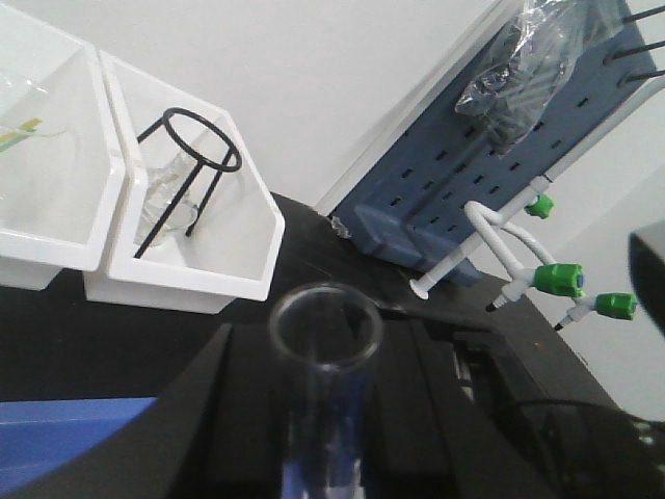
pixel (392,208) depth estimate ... 90.7 centimeters
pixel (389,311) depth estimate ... 78.0 centimeters
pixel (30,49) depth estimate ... 44.2 centimeters
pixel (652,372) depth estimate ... 124.3 centimeters
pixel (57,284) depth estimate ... 40.2 centimeters
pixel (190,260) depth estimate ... 52.5 centimeters
